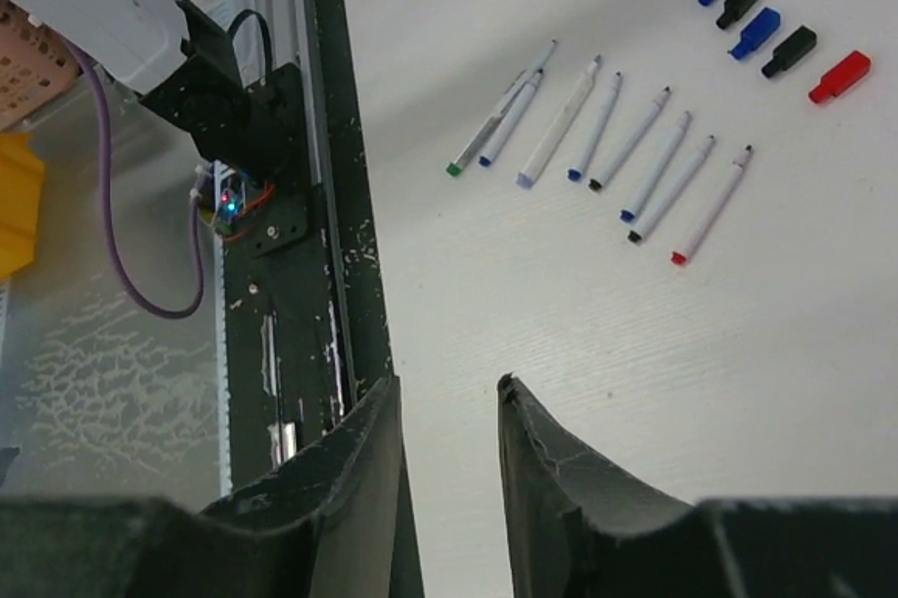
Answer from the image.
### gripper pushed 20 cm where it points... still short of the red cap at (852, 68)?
Yes.

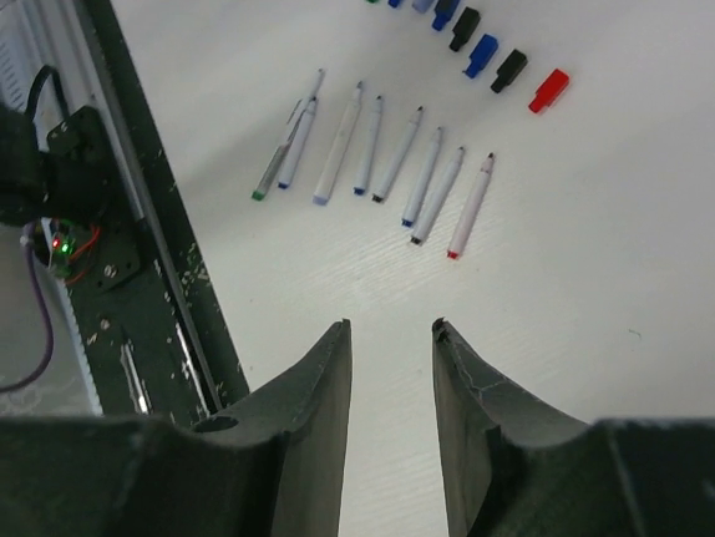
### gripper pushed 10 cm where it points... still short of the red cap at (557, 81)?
Yes.

